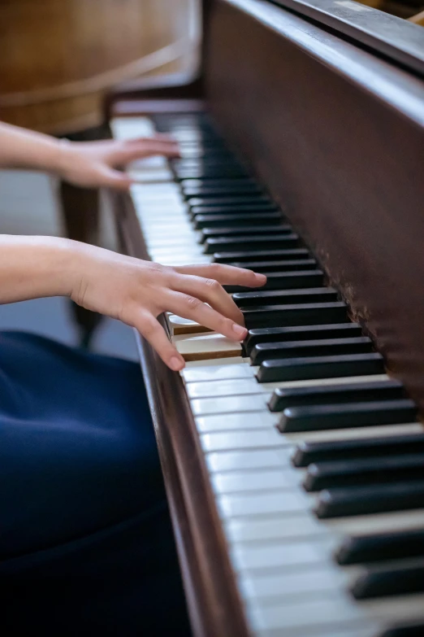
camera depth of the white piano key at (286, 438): 62.4 cm
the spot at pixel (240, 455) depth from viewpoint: 61.2 cm
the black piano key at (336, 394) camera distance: 64.8 cm
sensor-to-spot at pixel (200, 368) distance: 69.1 cm
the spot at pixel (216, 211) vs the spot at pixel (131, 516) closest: the spot at pixel (131, 516)
